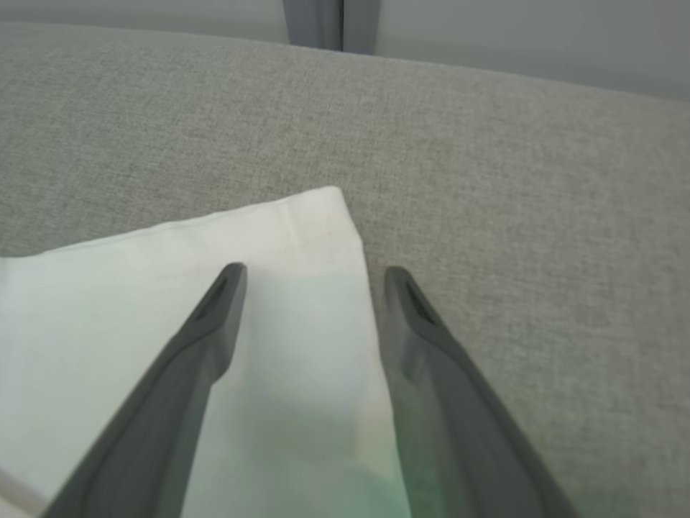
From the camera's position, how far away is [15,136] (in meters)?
0.125

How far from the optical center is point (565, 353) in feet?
0.338

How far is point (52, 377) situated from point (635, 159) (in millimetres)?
205

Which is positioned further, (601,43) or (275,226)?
(601,43)

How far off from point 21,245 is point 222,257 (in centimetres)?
7.0

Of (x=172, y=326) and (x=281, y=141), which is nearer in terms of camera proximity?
(x=172, y=326)

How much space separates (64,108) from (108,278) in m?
0.082

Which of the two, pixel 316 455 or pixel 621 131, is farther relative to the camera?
pixel 621 131

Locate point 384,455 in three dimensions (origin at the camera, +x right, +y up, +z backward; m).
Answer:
(0.010, -0.051, -0.092)

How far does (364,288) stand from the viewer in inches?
4.19

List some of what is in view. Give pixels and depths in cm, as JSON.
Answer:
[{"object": "grey woven table", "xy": [580, 252], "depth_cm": 11.4}]

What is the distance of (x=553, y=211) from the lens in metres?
0.119

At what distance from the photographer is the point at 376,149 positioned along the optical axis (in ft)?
0.414

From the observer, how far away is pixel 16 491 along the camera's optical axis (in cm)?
8.5

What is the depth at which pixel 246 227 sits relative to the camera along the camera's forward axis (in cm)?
11.2

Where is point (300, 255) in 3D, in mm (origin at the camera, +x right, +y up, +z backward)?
(-14, 1, -109)

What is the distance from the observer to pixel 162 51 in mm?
146

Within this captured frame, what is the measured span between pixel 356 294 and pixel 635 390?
8.2 cm
